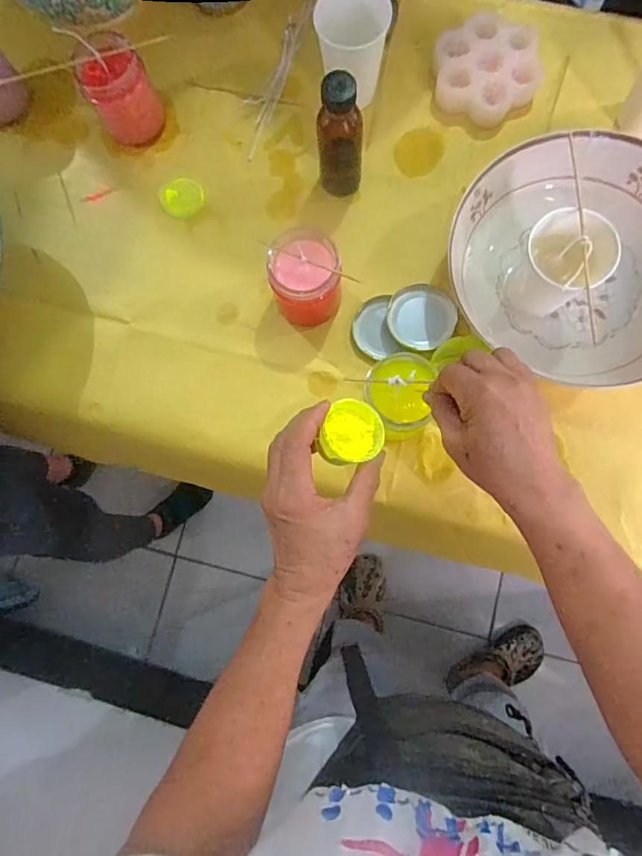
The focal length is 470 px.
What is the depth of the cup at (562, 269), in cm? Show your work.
Endpoints: (511, 271), (615, 270)
Actual size ~ 9.4 cm
Apparent size = sqrt((615 - 511)**2 + (271 - 270)**2) = 104 px
Distance = focal length * actual size / apparent size = 470 * 9.4 / 104 = 42.5 cm
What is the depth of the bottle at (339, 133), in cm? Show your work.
Endpoints: (339, 69), (339, 197)
Actual size ~ 12.1 cm
Apparent size = 197 - 69 = 128 px
Distance = focal length * actual size / apparent size = 470 * 12.1 / 128 = 44.4 cm
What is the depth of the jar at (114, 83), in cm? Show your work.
Endpoints: (92, 37), (147, 145)
Actual size ~ 12.1 cm
Apparent size = sqrt((147 - 92)**2 + (145 - 37)**2) = 121 px
Distance = focal length * actual size / apparent size = 470 * 12.1 / 121 = 47.0 cm
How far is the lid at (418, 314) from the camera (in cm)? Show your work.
Endpoints: (386, 318), (458, 318)
Actual size ~ 7.2 cm
Apparent size = 458 - 386 = 72 px
Distance = focal length * actual size / apparent size = 470 * 7.2 / 72 = 47.0 cm
